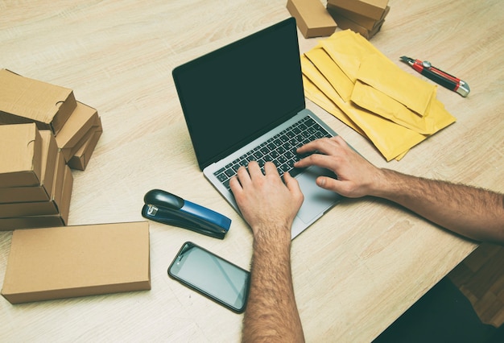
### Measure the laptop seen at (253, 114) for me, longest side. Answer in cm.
34.3 centimetres, roughly.

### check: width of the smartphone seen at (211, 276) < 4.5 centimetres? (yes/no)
no

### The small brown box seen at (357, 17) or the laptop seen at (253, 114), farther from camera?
The small brown box lies farther out.

